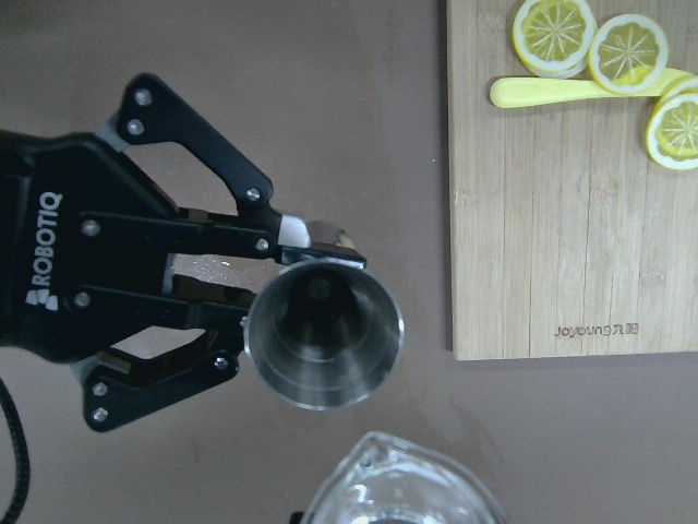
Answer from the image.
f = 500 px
> In this picture, how far from the camera is the point at (288, 294), in inches?
7.4 inches
> Find the real distance, not the image one, between the point at (309, 239) and the point at (141, 62). (Unit: inches)
12.0 inches
> What is the distance between the camera and the point at (628, 320), in inches?
16.9 inches
